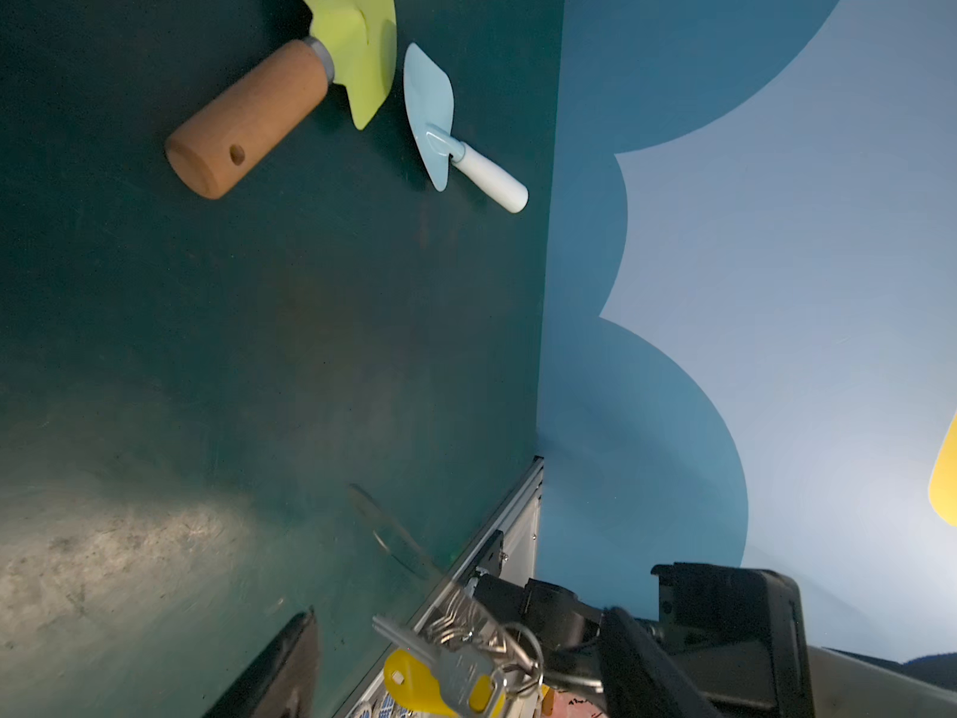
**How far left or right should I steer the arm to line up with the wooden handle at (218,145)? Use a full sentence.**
The sideways correction needed to align the end effector with the wooden handle is 8.7cm left.

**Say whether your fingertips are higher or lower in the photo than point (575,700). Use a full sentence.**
In the photo, the fingertips appear higher than point (575,700).

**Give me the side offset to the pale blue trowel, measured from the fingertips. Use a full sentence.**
The lateral shift required before the jaws line up with the pale blue trowel is 1.6cm left.

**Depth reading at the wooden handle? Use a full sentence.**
The wooden handle is at a depth of 15.0cm.

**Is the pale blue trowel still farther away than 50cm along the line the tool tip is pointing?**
No

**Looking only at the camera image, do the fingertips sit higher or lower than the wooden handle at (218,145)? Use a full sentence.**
The fingertips are lower in the camera image.

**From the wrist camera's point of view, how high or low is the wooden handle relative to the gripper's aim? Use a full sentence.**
The TCP, moving up or down in the tool frame to center on the wooden handle, needs to go 9.9cm up.

